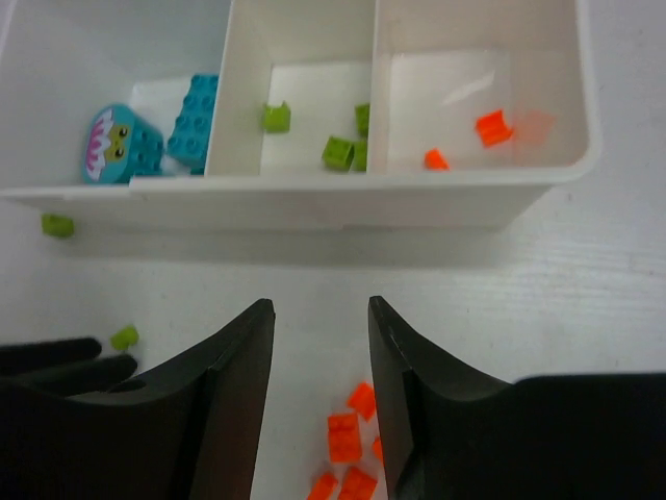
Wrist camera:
To place the small smooth orange brick at (327, 483) at the lime green brick at (56, 226), the robot would have to move it horizontally to the left in the image.
The small orange lego at (346, 450), compared to the lime green brick at (56, 226), appears on the right side in the image.
Vertical direction in the photo, the small orange lego at (346, 450) to the lime green brick at (56, 226): up.
The answer for where the small smooth orange brick at (327, 483) is vertically in the image relative to the lime green brick at (56, 226) is down.
